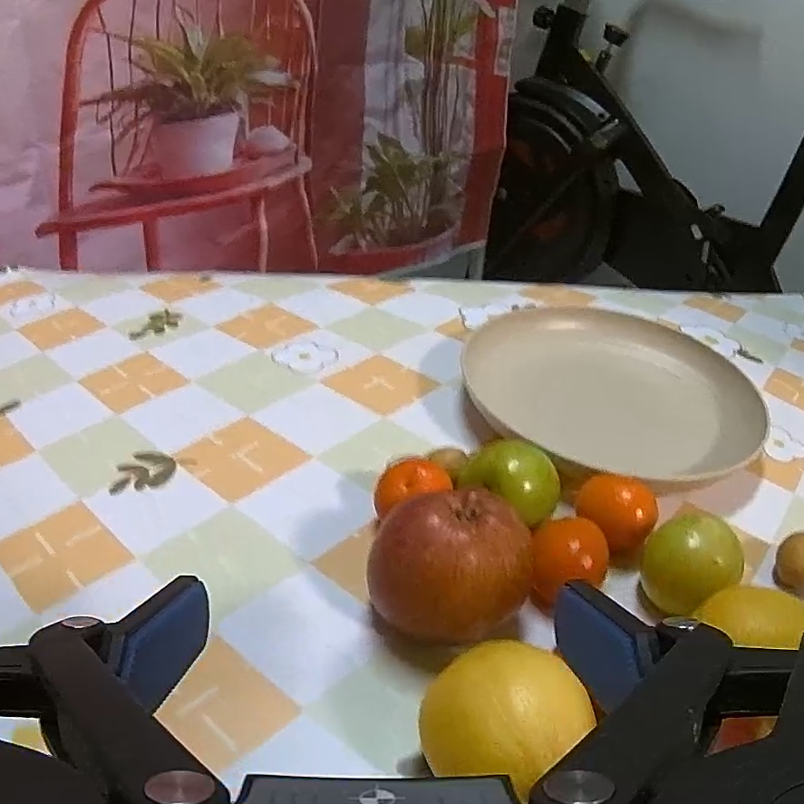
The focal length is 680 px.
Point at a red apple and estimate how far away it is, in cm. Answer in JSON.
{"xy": [450, 562], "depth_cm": 23.5}
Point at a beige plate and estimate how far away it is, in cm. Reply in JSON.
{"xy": [611, 391], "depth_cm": 42.1}
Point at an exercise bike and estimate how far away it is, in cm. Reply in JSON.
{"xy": [566, 215], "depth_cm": 140.0}
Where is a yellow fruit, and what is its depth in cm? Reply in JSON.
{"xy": [757, 615], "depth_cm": 21.1}
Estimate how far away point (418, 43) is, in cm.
106.1
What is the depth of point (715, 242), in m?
1.175
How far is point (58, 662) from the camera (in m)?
0.084
